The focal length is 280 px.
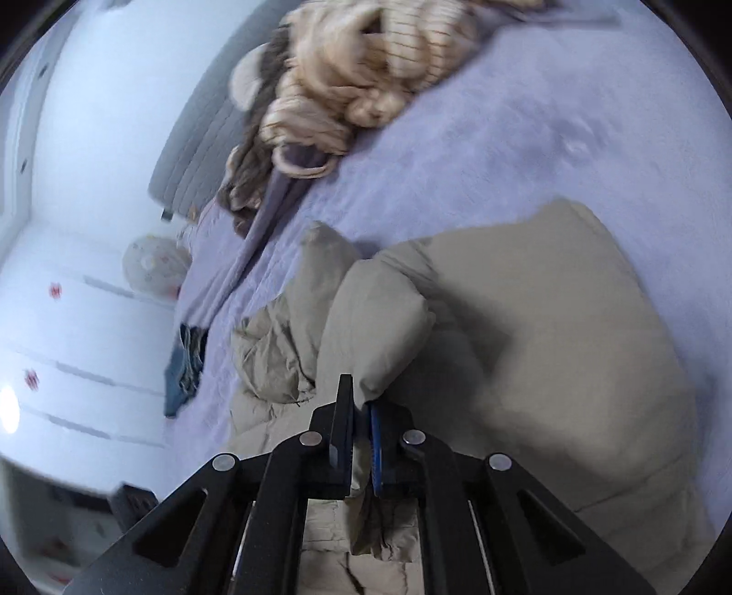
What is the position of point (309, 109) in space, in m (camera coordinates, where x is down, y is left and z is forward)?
(-0.296, 0.072, 0.328)

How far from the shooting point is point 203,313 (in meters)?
0.766

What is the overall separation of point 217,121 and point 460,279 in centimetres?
156.0

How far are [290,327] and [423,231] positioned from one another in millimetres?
167

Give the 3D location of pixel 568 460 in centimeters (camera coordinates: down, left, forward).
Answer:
(7.4, -10.5, 9.6)

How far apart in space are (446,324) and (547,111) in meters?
0.233

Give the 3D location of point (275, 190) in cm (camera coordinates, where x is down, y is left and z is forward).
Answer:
(-22.4, 15.4, 46.6)

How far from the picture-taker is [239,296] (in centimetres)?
59.4

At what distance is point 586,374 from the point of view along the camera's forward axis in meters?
0.104

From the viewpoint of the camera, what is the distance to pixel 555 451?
0.103 metres

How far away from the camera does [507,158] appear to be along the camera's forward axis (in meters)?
0.199

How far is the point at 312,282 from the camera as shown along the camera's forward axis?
0.253 metres

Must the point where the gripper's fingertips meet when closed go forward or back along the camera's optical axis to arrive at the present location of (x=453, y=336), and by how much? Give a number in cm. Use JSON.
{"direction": "forward", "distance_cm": 3.2}

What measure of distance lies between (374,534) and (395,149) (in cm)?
41.2

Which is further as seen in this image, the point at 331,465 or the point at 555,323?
the point at 555,323

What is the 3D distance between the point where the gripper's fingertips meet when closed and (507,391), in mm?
80

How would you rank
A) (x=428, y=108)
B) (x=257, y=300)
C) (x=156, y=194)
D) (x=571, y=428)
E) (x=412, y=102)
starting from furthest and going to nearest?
(x=156, y=194) > (x=257, y=300) > (x=412, y=102) > (x=428, y=108) > (x=571, y=428)

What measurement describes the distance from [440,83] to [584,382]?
0.424 metres

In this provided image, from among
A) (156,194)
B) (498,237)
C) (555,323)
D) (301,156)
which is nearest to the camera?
(555,323)

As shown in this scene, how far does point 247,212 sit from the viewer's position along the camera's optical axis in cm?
53.5

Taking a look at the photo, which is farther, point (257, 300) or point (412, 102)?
point (257, 300)

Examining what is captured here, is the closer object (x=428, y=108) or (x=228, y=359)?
(x=428, y=108)

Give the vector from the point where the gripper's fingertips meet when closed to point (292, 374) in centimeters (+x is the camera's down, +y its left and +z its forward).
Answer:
(3.1, 7.4, 16.8)

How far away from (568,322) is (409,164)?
0.830ft

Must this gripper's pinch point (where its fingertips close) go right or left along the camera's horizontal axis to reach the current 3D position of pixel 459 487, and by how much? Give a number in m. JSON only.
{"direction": "right", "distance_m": 0.023}

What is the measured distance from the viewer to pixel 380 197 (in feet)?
1.032

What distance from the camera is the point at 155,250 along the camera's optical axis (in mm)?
1703
